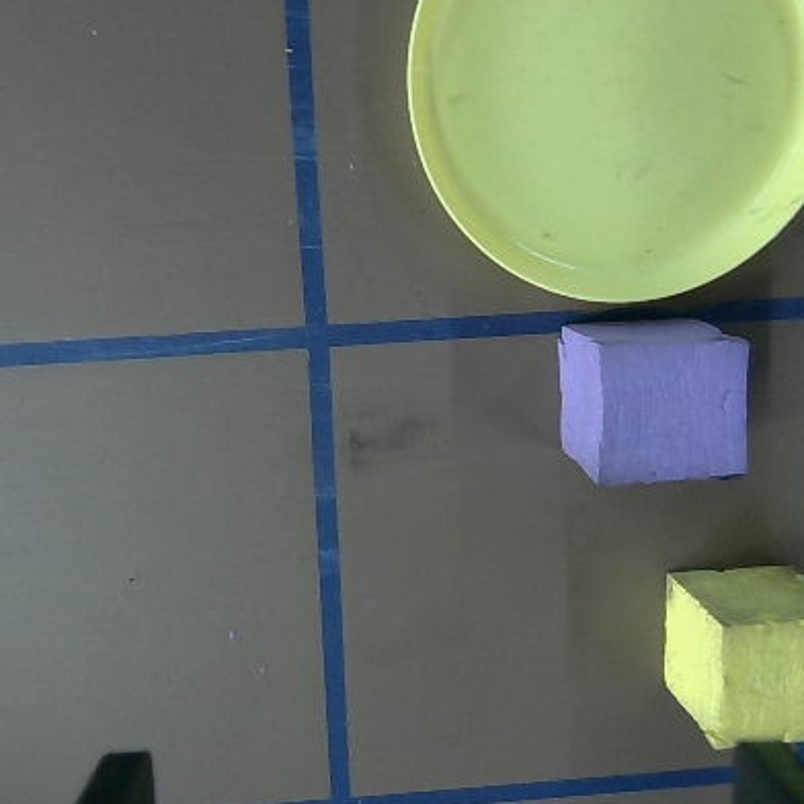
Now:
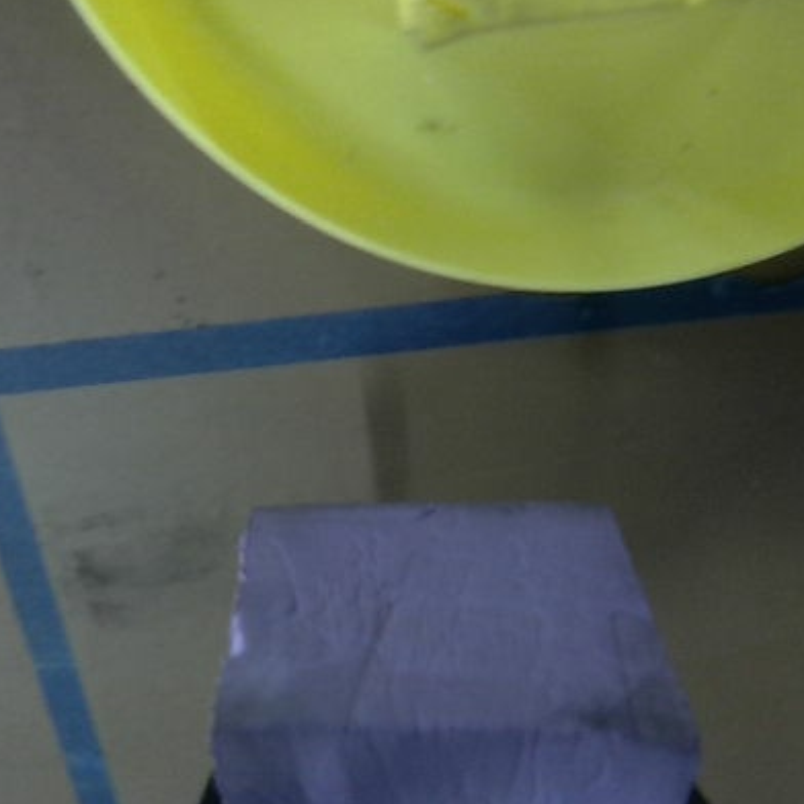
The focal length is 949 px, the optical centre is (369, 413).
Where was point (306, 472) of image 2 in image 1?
[470, 393]
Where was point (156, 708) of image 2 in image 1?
[374, 524]
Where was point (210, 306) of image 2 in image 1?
[437, 308]
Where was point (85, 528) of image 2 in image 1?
[357, 417]
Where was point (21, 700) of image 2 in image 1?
[303, 516]
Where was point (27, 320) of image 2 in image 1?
[351, 310]
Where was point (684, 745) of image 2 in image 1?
on the gripper
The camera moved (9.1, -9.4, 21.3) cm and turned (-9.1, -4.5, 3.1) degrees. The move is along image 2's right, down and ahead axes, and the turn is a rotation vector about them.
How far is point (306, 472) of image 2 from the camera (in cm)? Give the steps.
Match in image 1: (470, 393)
Lens distortion: small
Corrected for the turn = (470, 393) rotated by (9.1, 4.5, -3.1) degrees = (543, 232)
Disparity in y = 232 − 472 = -240 px
Pixels from centre = 232 − 413 = -181 px
Depth = (focal length × move down − pixels from centre × move ahead) / disparity = (949 × (-9.4) − (-181) × 21.3) / (-240) = (-8920.6 − (-3855.3)) / (-240) = -5065.3 / (-240) = 21.1 cm
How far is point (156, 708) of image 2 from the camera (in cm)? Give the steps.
Match in image 1: (374, 524)
Lens distortion: small
Corrected for the turn = (374, 524) rotated by (9.1, 4.5, -3.1) degrees = (451, 370)
Disparity in y = 370 − 708 = -338 px
Pixels from centre = 370 − 413 = -43 px
Depth = (focal length × move down − pixels from centre × move ahead) / disparity = (949 × (-9.4) − (-43) × 21.3) / (-338) = (-8920.6 − (-915.9)) / (-338) = -8004.7 / (-338) = 23.7 cm
